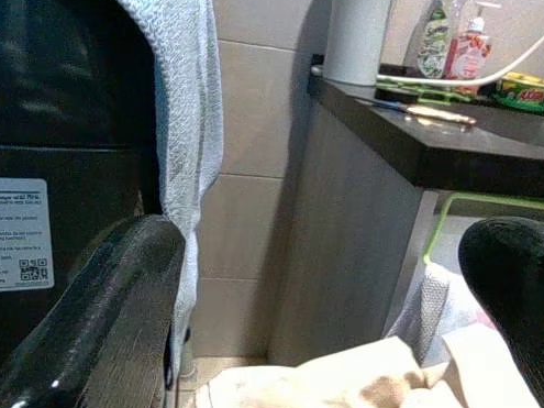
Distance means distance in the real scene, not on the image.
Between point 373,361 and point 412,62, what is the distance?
0.83m

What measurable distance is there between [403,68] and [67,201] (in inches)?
35.31

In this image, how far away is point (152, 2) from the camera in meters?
0.17

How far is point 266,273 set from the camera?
1.16m

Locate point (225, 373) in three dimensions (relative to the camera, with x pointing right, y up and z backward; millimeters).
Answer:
(-31, -112, -293)

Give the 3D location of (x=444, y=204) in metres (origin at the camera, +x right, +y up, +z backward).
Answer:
(0.180, 0.000, -0.456)

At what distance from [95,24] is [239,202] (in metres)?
0.90

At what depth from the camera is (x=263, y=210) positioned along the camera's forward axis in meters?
1.07

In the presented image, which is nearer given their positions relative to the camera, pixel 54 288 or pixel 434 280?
pixel 54 288

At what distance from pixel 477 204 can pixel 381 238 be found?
0.12 meters

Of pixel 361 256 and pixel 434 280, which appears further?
pixel 361 256

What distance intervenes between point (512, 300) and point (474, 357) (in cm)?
16.9

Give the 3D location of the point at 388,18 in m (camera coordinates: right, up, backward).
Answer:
(0.209, 0.336, -0.791)

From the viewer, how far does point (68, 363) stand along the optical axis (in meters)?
0.06

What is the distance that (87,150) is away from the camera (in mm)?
180

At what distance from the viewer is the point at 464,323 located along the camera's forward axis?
1.415ft

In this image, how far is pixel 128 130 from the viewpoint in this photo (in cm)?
18.4

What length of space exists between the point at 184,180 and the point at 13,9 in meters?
0.09

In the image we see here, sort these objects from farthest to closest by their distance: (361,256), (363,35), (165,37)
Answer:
(363,35)
(361,256)
(165,37)

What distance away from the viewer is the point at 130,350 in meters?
0.07

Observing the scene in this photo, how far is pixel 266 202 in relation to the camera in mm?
1065

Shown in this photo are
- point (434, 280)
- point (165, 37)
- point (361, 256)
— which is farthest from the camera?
point (361, 256)

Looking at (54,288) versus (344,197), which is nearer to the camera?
(54,288)
